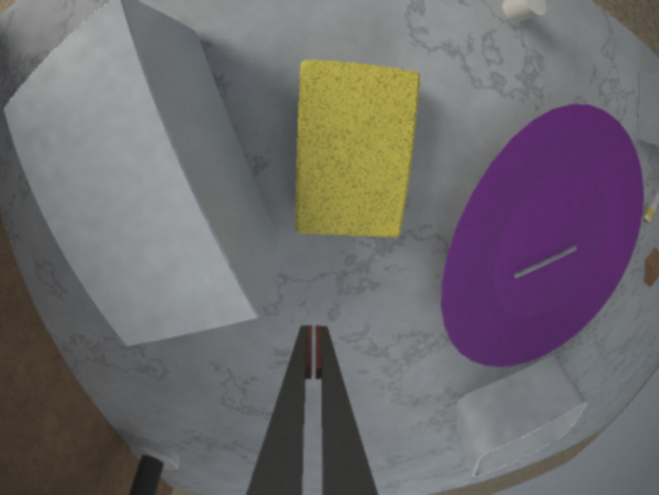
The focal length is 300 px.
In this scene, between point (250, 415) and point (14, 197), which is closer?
point (14, 197)

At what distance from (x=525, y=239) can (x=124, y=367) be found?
41.7 centimetres

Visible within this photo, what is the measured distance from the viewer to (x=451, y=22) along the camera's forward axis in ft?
0.445

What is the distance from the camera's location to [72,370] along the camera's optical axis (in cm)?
26.8

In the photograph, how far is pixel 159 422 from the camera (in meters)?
0.312

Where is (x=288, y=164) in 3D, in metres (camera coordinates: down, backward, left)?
(-0.051, -0.174, 0.024)

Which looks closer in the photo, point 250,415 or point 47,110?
point 47,110

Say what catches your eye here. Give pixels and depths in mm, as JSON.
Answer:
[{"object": "plate", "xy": [534, 222], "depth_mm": 196}, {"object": "box", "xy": [144, 176], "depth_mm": 92}, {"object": "block", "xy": [648, 267], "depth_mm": 228}, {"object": "cap", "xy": [523, 8], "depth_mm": 111}, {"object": "sponge", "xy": [354, 147], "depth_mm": 144}]

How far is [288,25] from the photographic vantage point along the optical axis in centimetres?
13.6

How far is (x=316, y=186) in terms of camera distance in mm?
152

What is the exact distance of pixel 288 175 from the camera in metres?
0.178

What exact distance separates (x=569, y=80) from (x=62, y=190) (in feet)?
1.059

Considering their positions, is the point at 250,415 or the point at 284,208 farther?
the point at 250,415

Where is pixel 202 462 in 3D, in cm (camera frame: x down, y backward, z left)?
(36.4, -37.4, 21.0)

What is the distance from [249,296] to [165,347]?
188 millimetres

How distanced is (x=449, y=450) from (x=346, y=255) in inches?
16.37

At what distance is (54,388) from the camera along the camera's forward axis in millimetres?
227

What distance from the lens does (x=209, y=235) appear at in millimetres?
104
